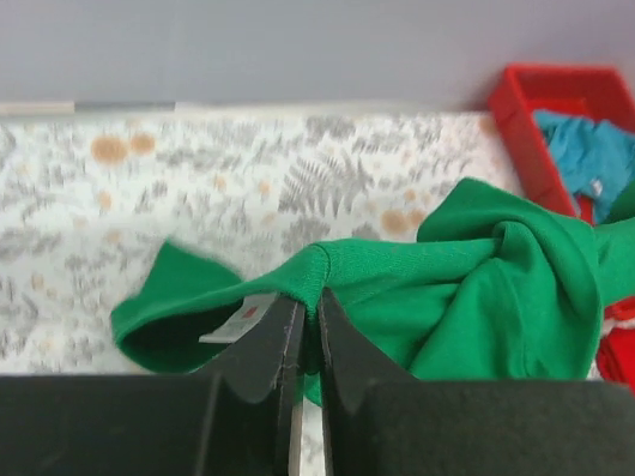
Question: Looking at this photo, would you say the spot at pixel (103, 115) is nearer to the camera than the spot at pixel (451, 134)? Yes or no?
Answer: Yes.

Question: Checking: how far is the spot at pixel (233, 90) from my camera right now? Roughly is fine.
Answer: 0.64 m.

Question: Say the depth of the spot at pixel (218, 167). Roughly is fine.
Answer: 0.61 m.

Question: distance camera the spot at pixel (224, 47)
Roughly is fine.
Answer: 0.56 m.

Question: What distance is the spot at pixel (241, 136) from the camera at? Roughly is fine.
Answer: 0.64 m.

